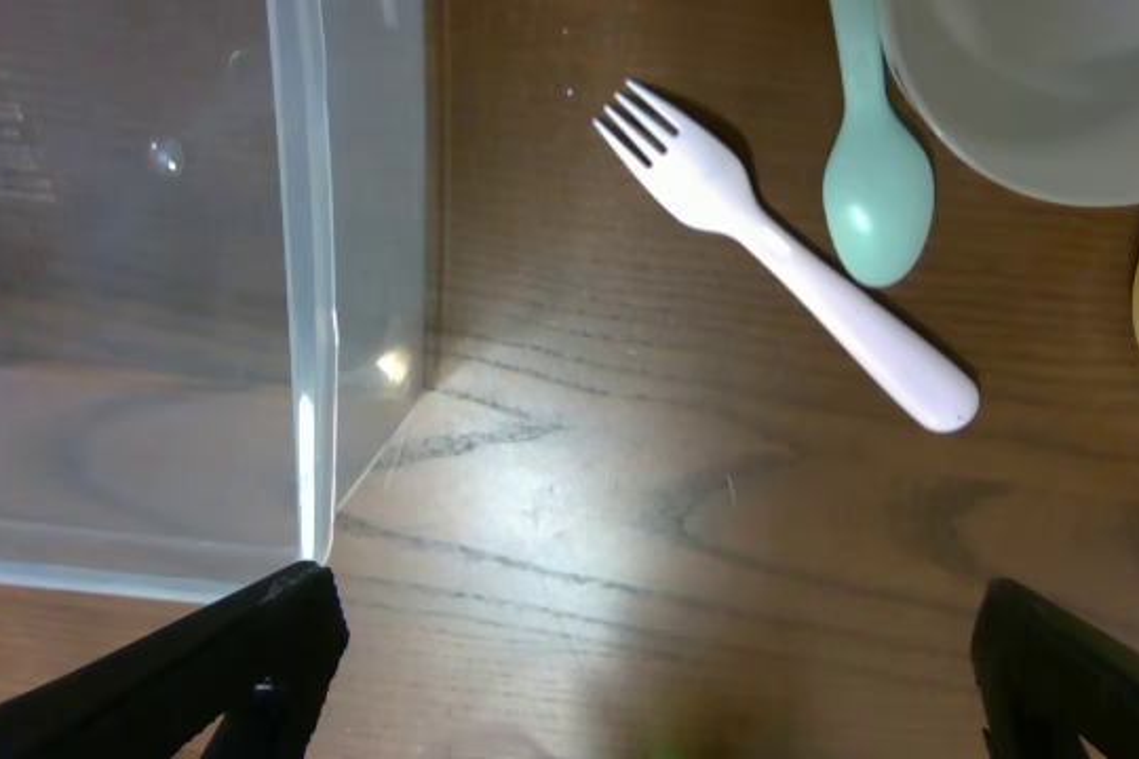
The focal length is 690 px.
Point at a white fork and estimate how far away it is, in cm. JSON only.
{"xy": [688, 171], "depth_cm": 20.8}
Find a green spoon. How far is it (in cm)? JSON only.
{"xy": [876, 180], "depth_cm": 20.7}
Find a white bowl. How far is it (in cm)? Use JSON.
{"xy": [1110, 125], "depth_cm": 19.5}
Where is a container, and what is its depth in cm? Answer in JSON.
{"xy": [205, 159], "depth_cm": 22.2}
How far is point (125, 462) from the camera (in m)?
0.261
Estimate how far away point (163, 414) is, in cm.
25.3
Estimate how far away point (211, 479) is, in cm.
26.1
